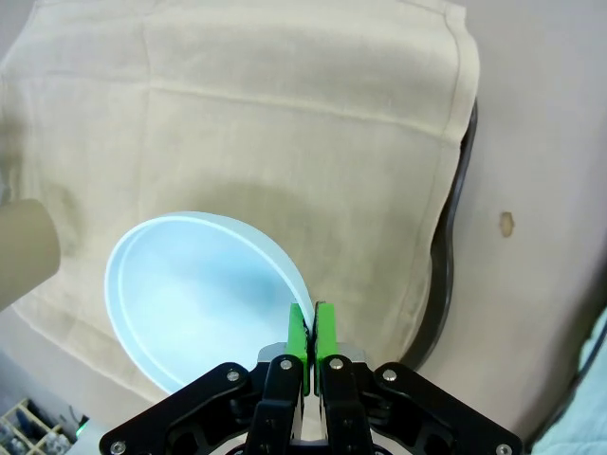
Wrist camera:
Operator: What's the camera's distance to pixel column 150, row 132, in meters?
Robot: ~0.213 m
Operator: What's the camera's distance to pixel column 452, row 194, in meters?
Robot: ~0.168 m
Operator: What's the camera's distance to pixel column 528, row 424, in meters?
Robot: ~0.215 m
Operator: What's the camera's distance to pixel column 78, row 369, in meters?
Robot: ~0.322 m
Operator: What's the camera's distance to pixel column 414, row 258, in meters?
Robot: ~0.192 m
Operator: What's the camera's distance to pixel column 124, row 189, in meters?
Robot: ~0.229 m
